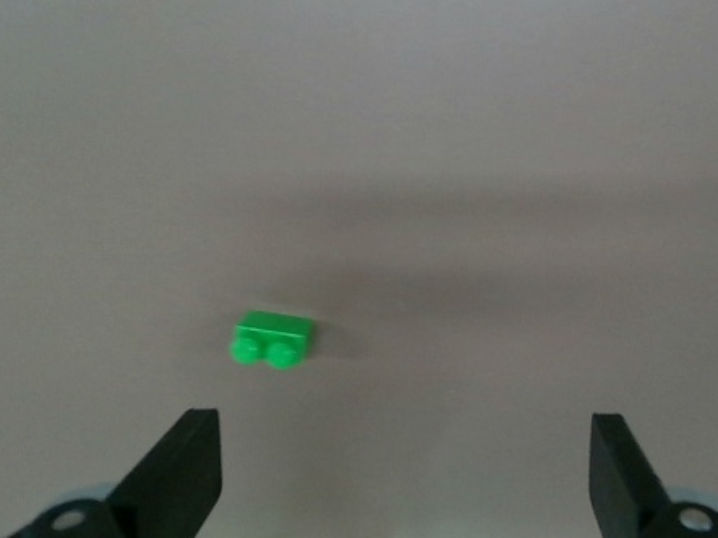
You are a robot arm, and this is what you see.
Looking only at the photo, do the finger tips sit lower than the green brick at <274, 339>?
Yes.

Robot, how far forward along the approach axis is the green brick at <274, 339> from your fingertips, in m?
0.400 m.

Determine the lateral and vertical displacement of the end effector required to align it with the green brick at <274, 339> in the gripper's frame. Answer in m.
0.148 m to the left, 0.111 m down.

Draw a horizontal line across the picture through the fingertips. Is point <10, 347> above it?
Yes.

